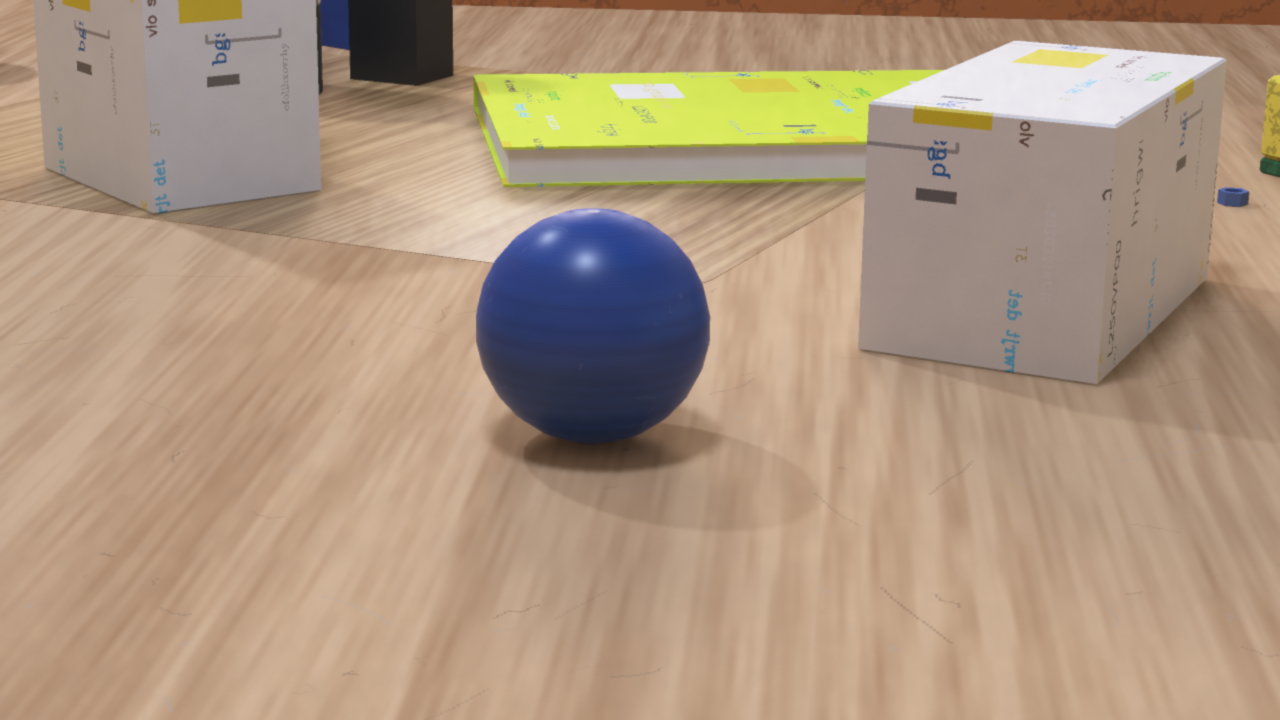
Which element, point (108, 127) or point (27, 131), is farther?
point (27, 131)

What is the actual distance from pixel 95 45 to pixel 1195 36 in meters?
0.656

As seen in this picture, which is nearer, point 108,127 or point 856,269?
point 856,269

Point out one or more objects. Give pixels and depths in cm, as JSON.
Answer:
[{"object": "ball", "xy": [592, 325], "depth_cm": 50.4}, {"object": "book", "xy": [681, 126], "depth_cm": 85.0}]

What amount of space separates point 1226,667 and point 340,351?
0.279m

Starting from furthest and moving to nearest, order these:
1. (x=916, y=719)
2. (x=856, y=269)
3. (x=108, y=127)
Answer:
(x=108, y=127) → (x=856, y=269) → (x=916, y=719)

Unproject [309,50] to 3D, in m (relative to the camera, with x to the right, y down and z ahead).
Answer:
(-0.118, -0.110, 0.783)

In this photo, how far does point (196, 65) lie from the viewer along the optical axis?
0.757 meters

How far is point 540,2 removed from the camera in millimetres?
1390

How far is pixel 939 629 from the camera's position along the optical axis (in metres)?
0.432

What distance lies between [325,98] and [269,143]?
0.673 feet

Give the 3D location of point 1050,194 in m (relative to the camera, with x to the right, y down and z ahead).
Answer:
(0.108, -0.043, 0.577)

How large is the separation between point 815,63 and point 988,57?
43.1 cm

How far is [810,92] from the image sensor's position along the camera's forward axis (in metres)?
0.926

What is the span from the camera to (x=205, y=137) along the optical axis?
2.512 feet

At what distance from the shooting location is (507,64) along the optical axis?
1.080 metres

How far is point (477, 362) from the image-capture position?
0.599m

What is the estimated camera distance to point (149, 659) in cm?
41.4
